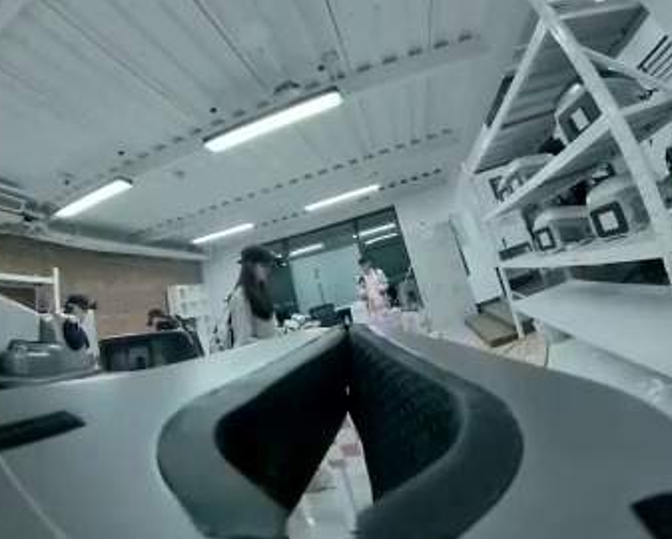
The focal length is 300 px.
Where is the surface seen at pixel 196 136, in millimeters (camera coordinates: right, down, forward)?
(-1399, -1230, 2610)

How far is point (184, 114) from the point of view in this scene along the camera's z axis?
226.5cm

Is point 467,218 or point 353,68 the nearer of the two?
point 353,68

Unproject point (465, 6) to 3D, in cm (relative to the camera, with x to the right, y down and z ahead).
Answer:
(99.8, -191.7, 157.4)

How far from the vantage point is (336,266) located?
16.061 feet

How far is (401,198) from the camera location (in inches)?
192.13

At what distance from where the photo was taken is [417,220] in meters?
4.803

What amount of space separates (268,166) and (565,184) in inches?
127.24

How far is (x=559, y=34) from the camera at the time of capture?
64.8 cm

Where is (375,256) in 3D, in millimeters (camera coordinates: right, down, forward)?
(626, -193, 4772)

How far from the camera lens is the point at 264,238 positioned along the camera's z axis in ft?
16.745

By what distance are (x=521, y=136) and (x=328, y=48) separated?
159.7cm

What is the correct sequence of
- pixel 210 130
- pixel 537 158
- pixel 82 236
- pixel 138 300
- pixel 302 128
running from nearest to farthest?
1. pixel 537 158
2. pixel 210 130
3. pixel 302 128
4. pixel 82 236
5. pixel 138 300

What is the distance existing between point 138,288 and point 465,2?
5.895 meters

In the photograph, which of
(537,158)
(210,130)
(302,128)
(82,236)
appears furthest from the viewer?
(82,236)

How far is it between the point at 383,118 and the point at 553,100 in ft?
6.658

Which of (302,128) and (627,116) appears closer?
(627,116)

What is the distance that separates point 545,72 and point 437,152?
10.465 feet

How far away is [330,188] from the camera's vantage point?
4.448 meters

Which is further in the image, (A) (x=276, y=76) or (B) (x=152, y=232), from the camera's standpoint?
(B) (x=152, y=232)

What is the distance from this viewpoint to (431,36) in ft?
6.140

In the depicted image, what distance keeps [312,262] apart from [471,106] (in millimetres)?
3322

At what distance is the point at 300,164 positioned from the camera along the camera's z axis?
3.798 m
